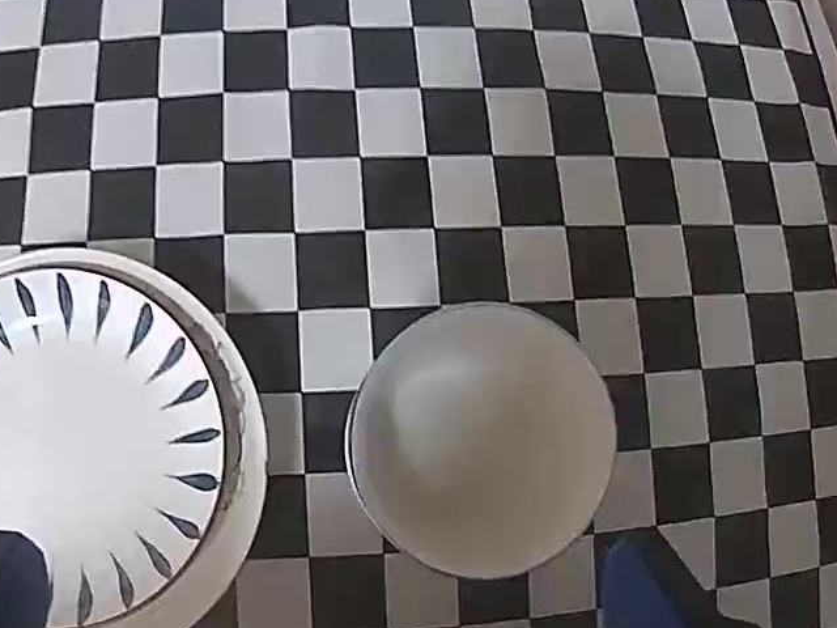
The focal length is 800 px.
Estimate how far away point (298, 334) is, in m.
0.42
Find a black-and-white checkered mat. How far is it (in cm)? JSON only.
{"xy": [262, 110], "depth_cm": 45.2}
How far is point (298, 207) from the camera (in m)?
0.44
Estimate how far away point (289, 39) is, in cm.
46.4
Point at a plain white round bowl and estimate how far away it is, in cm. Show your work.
Location: (478, 436)
Edges: (422, 563), (544, 317)
Apparent span = sqrt((544 - 422)^2 + (563 - 317)^2) = 275 px
Real span ≈ 11.7 cm
Distance = focal length * real span / apparent span = 800 * 11.7 / 275 = 34.0 cm
